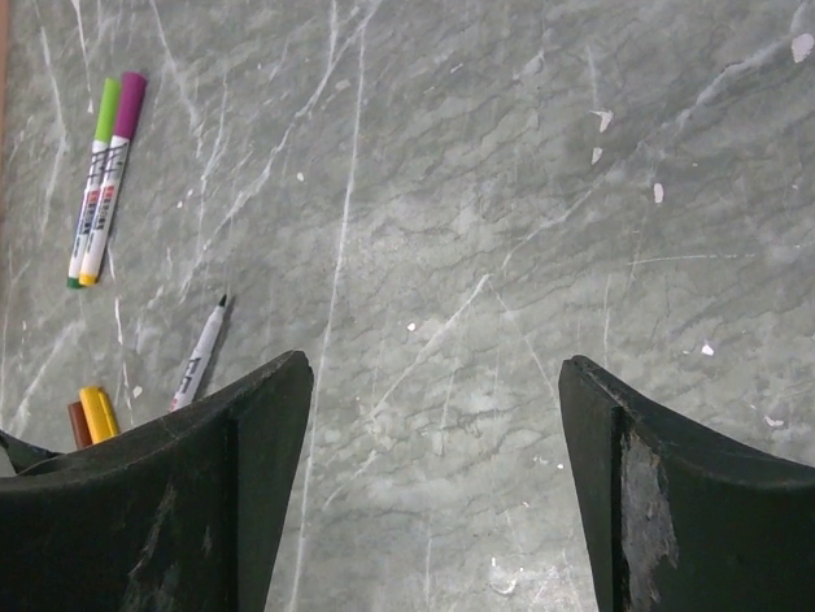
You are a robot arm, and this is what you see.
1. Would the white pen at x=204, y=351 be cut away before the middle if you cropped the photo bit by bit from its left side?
Yes
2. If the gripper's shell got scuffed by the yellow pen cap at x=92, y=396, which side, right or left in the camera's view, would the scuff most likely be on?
Left
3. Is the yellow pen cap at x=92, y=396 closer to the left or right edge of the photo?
Left
